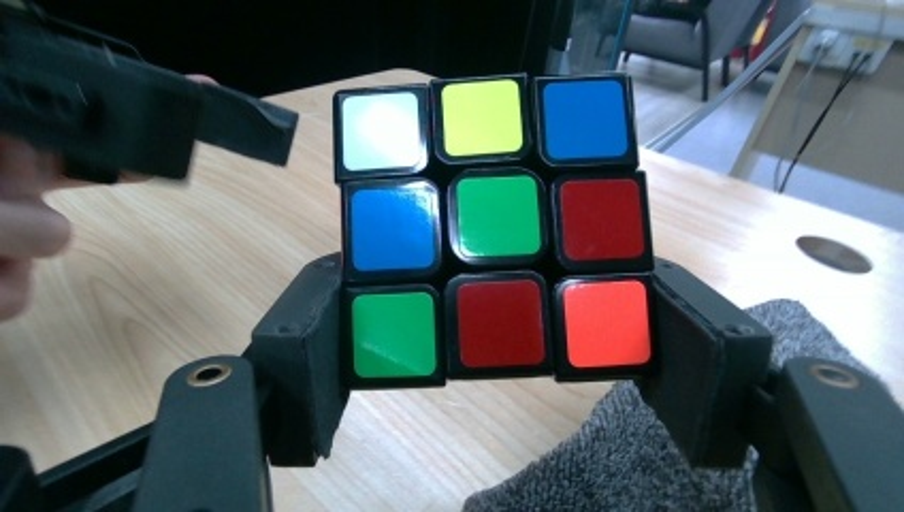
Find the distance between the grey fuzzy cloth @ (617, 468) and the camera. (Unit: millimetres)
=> around 153 mm
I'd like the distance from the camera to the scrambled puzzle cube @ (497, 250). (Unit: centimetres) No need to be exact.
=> around 8 cm
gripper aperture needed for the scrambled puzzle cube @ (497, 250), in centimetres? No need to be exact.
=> around 6 cm
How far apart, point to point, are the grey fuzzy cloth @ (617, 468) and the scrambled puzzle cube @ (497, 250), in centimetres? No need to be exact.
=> around 11 cm
